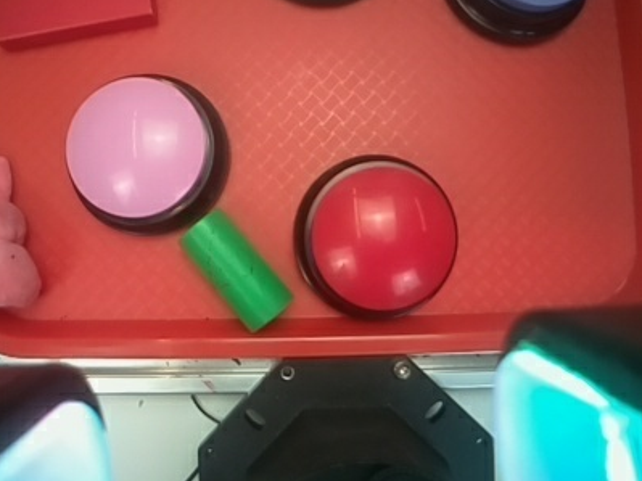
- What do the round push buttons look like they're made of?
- Shiny plastic
- How much distance lies between the red button at pixel (382, 235) and the block at pixel (74, 8), point to point? A rough figure will do.
- 206 mm
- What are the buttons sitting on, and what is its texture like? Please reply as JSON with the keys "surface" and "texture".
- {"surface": "red tray", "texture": "woven-looking pattern"}
- Of pixel (501, 78) and the red button at pixel (382, 235), which has the smaller depth?
- the red button at pixel (382, 235)
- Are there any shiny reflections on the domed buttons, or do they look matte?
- Yes, bright glossy reflections
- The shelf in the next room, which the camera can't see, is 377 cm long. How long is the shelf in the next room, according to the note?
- 377 cm
